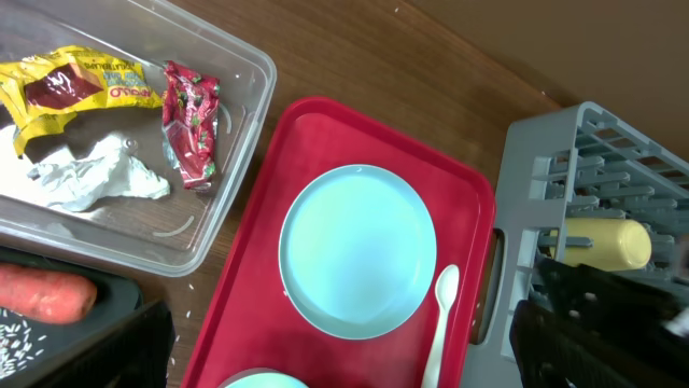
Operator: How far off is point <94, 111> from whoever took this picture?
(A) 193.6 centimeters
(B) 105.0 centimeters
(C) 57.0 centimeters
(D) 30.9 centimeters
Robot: D
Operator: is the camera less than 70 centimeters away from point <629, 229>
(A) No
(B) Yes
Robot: B
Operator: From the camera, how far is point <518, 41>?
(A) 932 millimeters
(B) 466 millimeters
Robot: B
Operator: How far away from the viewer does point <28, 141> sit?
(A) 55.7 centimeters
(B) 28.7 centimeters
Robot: B
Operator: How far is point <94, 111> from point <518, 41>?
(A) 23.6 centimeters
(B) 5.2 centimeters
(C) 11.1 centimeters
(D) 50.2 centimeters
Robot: D
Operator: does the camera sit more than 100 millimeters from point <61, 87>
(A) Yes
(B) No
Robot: A
